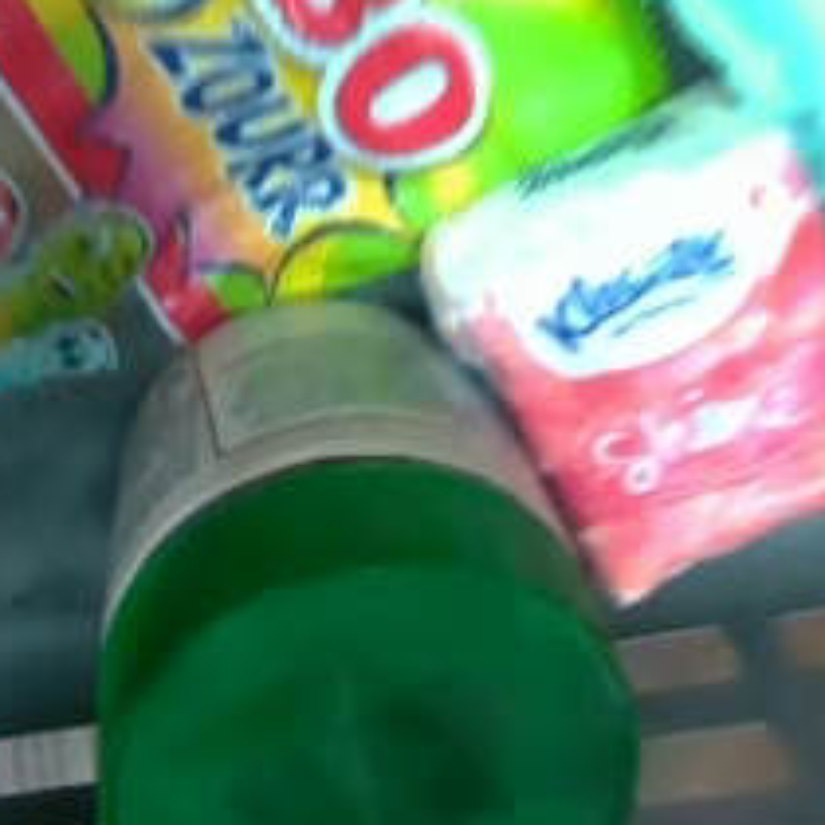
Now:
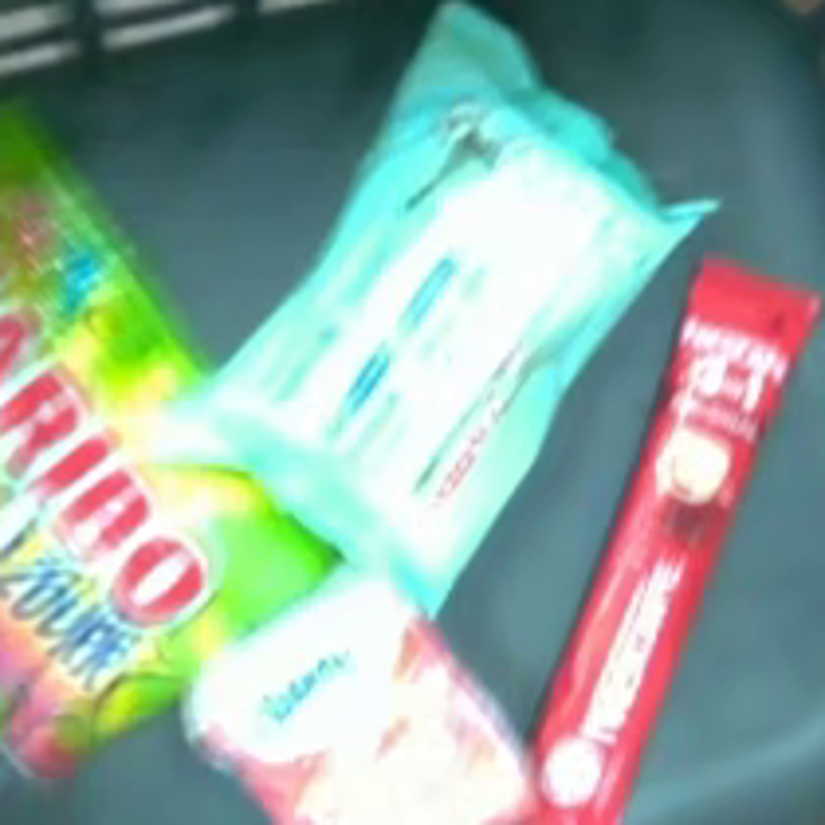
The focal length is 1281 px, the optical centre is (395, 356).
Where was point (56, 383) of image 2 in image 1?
out of view
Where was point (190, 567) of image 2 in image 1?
[460, 80]
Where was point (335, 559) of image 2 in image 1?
[694, 88]
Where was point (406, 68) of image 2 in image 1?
out of view
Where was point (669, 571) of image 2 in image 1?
out of view
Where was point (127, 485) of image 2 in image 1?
out of view
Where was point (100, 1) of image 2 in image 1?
out of view
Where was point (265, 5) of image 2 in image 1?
out of view
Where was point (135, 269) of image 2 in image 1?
out of view
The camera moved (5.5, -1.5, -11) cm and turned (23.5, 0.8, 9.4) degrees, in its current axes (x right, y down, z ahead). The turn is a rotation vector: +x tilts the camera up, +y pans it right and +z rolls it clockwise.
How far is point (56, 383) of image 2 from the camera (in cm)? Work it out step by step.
Same point in image 1: out of view, so can't triangulate
Estimated depth: about 29.1 cm
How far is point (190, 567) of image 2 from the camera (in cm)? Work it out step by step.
Same point in image 1: (460, 80)
Lens distortion: small
Without the rotation = (460, 80) rotated by (-23.5, -0.8, -9.4) degrees = (439, 605)
Shift in x = 439 - 190 = 249 px
Pixels from centre = 439 - 395 = 44 px
Depth = (focal length * move right - pixels from centre * move ahead) / shift = (1281 * 5.5 - 44 * (-11)) / 249 = (7045.5 - (-484)) / 249 = 7529.5 / 249 = 30.2 cm
